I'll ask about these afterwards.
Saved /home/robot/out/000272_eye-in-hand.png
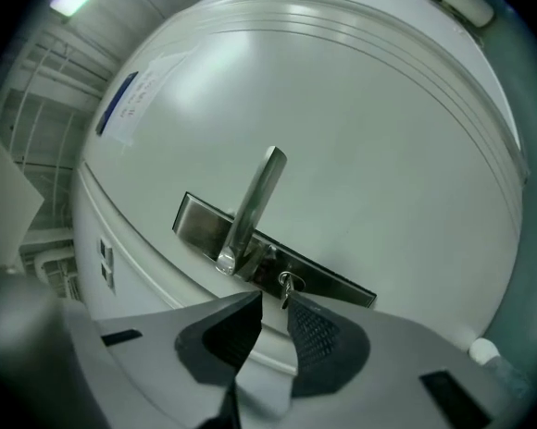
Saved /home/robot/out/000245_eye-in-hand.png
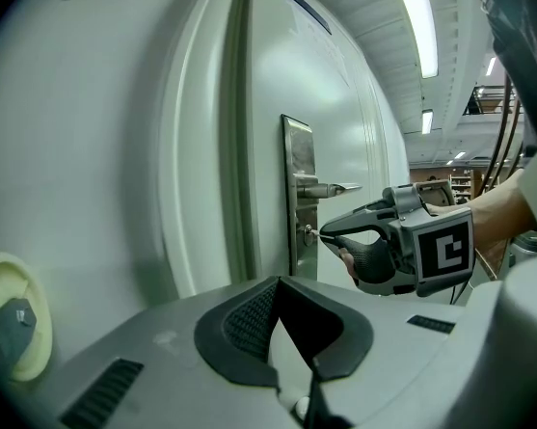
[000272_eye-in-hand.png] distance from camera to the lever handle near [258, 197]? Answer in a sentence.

The scene depth at the lever handle near [258, 197] is 0.119 meters.

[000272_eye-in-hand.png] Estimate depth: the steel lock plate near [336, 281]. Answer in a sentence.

The steel lock plate near [336, 281] appears at a camera distance of 0.158 meters.

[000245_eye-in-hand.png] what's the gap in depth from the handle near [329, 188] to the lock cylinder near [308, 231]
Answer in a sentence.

The difference in camera distance, the lock cylinder near [308, 231] minus the handle near [329, 188], is 0.038 meters.

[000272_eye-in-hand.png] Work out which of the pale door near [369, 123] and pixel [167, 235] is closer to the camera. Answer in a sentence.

Measured from the camera, the closer of the pale door near [369, 123] and pixel [167, 235] is the pale door near [369, 123].

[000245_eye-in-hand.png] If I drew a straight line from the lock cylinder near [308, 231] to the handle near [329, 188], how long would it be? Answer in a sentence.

The segment joining the lock cylinder near [308, 231] and the handle near [329, 188] has a length of 0.081 meters.

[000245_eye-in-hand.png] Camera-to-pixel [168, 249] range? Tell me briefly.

From the lens, pixel [168, 249] is about 0.139 meters away.

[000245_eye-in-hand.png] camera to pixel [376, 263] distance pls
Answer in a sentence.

The distance between the camera and pixel [376, 263] comes out to 0.141 meters.

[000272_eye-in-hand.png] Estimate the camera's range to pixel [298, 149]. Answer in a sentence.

From the look of it, pixel [298, 149] is 0.179 meters from the camera.

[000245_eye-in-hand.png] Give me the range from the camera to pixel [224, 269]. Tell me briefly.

The z-distance from the camera to pixel [224, 269] is 0.184 meters.

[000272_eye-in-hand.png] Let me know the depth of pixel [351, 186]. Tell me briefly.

The camera sees pixel [351, 186] at a depth of 0.165 meters.

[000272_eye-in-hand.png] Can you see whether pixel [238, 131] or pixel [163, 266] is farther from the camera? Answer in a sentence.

Between pixel [238, 131] and pixel [163, 266], the greater distance from the camera belongs to pixel [163, 266].

